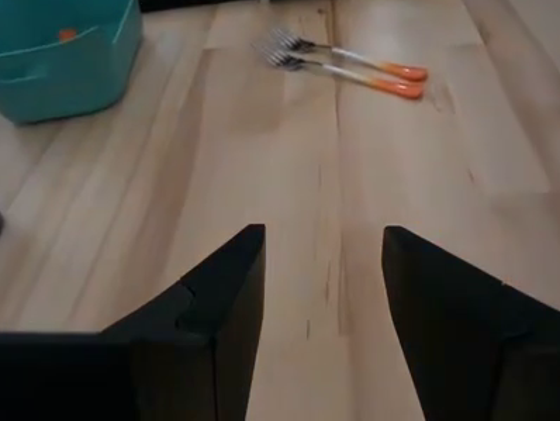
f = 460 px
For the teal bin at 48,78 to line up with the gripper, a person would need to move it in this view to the right.
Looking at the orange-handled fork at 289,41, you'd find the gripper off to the right in this shot.
